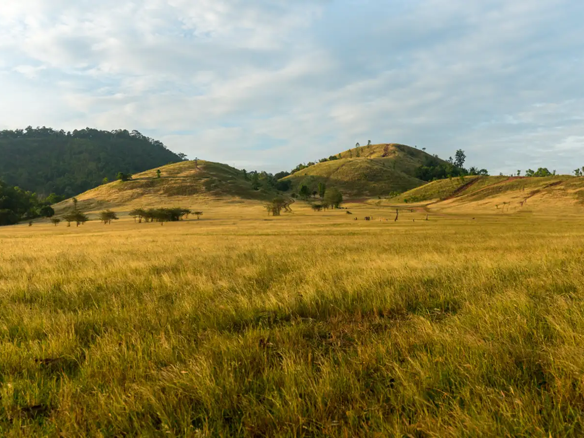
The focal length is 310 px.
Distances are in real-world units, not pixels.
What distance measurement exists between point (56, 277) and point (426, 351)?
29.9ft

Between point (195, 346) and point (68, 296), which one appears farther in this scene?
point (68, 296)

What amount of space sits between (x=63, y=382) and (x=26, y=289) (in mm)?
5224

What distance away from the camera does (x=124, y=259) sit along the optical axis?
12.2 meters

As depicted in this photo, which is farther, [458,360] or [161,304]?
[161,304]

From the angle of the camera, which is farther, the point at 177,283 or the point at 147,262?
the point at 147,262

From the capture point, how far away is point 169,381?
2.95 m

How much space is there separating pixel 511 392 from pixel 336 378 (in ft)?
4.78

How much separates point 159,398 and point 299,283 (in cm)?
473

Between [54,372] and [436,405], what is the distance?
391 centimetres

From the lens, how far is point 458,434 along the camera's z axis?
7.18ft

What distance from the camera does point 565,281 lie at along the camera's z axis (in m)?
6.45

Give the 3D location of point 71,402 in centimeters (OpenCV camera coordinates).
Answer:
(-193, 161, 267)

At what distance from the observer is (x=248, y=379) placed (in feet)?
9.72

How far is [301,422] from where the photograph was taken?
240cm

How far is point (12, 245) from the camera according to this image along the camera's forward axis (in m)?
22.5

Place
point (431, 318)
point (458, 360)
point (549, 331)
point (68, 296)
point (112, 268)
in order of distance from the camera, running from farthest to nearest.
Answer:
point (112, 268), point (68, 296), point (431, 318), point (549, 331), point (458, 360)

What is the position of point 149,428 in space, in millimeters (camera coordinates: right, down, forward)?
(-1118, 1645, 2399)

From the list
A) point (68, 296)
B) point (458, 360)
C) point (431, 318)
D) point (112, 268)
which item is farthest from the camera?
point (112, 268)

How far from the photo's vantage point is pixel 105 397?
2693 mm

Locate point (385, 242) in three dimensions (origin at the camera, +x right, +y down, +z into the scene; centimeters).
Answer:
(627, 158, 2077)

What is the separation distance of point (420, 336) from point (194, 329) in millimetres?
3070

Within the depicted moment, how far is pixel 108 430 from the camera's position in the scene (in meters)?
2.43
